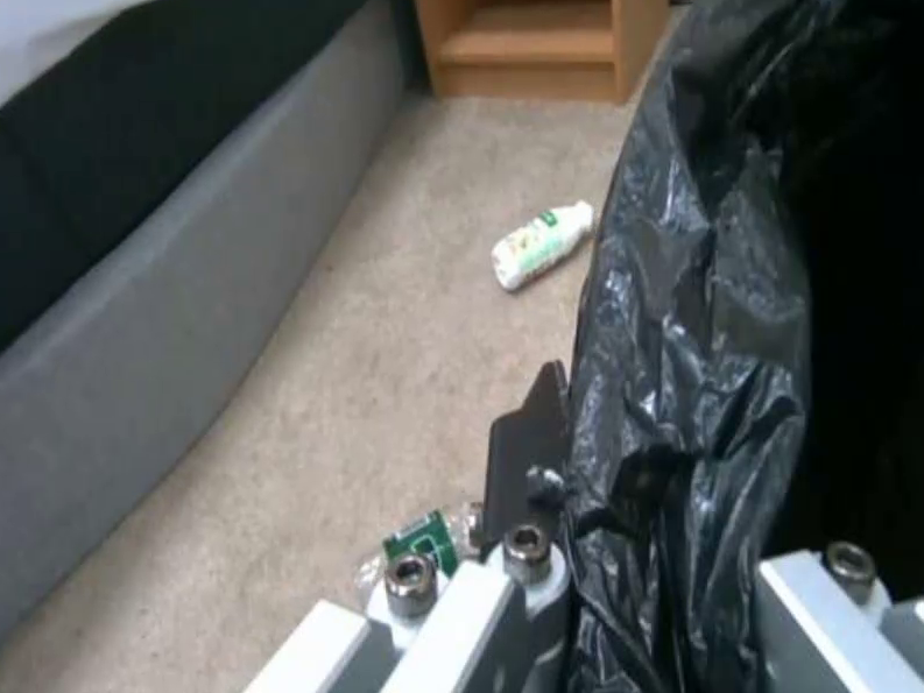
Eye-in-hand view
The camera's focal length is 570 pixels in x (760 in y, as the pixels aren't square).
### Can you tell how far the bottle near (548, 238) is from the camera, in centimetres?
70.8cm

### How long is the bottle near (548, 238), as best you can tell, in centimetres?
14.1cm

